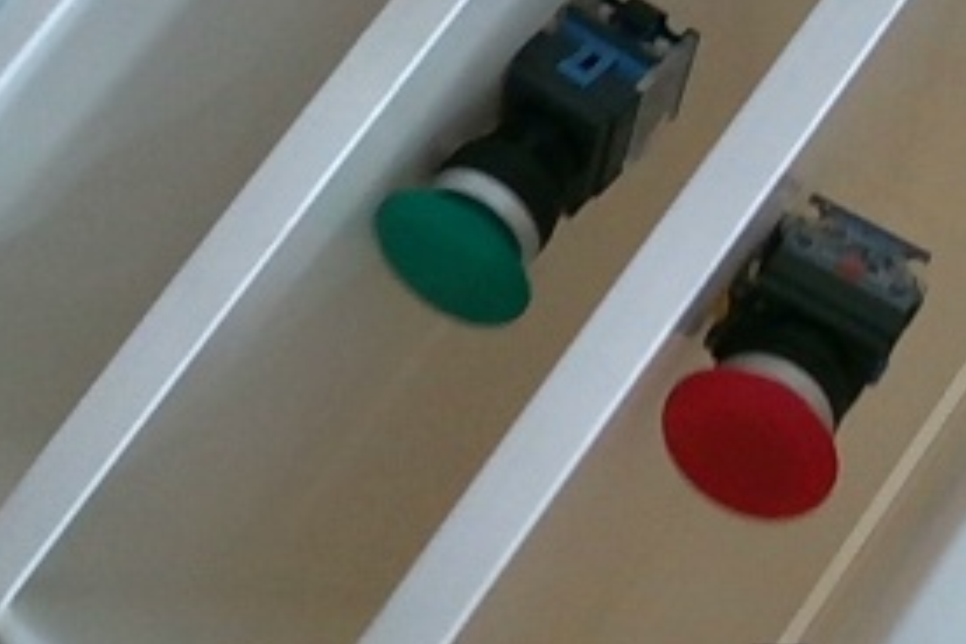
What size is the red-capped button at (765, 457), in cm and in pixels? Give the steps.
True size ≈ 3.8 cm
Endpoints: (686, 378), (814, 506)
Size in pixels = √((814 − 686)² + (506 − 378)²) = 181 px
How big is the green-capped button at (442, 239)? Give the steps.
True size ≈ 3.7 cm
Endpoints: (396, 193), (517, 314)
Size in pixels = √((517 − 396)² + (314 − 193)²) = 171 px
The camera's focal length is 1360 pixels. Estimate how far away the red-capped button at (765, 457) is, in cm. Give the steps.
Distance from the camera = focal length × true size / size in pixels = 1360 × 3.8 / 181 = 28.6 cm
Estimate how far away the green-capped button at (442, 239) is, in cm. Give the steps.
Distance from the camera = focal length × true size / size in pixels = 1360 × 3.7 / 171 = 29.4 cm
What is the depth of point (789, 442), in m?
0.28
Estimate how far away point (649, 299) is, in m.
0.23
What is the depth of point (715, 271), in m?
0.24
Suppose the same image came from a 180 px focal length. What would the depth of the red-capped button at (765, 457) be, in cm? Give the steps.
Distance from the camera = focal length × true size / size in pixels = 180 × 3.8 / 181 = 3.8 cm
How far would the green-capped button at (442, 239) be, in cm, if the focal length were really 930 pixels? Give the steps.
Distance from the camera = focal length × true size / size in pixels = 930 × 3.7 / 171 = 20.1 cm
